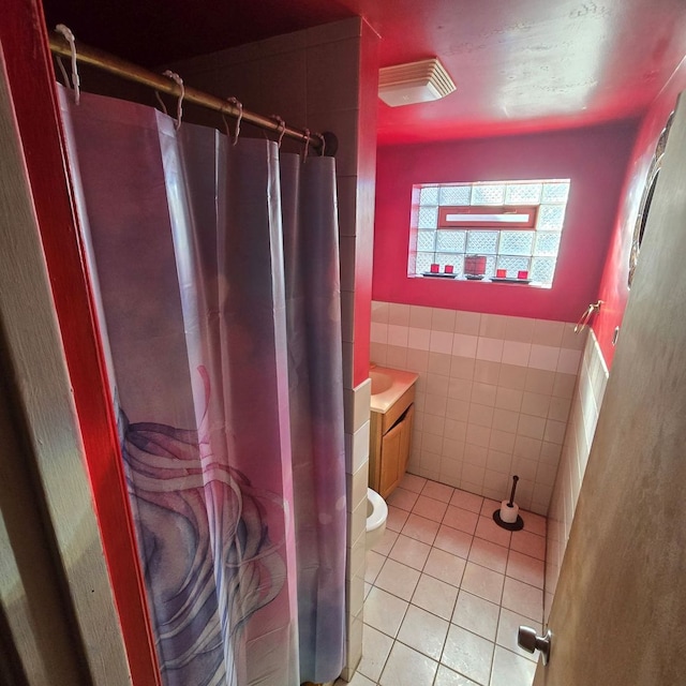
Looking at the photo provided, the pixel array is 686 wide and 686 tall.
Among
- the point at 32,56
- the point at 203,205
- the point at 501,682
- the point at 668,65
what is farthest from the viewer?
the point at 501,682

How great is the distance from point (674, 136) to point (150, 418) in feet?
3.44

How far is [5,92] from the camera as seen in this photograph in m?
0.30

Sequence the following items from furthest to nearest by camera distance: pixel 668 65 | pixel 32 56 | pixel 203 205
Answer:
pixel 668 65, pixel 203 205, pixel 32 56

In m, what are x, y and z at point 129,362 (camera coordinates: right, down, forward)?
(-0.37, 0.03, 0.62)

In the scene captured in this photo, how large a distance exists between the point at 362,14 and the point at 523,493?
2.51 metres

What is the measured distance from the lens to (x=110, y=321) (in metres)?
0.59

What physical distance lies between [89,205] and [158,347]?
25 cm

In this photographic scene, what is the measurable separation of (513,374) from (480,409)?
1.03 ft

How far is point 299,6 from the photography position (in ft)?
2.82

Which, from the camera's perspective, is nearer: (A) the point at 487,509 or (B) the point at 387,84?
(B) the point at 387,84

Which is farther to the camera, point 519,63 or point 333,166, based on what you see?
point 519,63

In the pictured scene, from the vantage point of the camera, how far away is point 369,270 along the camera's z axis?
1158 mm

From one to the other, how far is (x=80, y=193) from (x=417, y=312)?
2058 millimetres

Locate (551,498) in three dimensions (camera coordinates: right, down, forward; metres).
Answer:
(1.26, 0.95, 2.18)

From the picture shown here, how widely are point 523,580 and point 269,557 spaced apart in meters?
1.61

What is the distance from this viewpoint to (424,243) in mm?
2389

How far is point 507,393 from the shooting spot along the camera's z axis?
2.20 metres

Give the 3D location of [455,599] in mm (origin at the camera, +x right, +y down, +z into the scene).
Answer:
(552, 1266, 1773)

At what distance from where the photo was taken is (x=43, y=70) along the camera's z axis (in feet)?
1.18

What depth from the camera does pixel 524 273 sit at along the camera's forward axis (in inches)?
84.0

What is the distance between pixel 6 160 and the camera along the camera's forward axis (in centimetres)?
30

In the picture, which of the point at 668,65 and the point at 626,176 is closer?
the point at 668,65
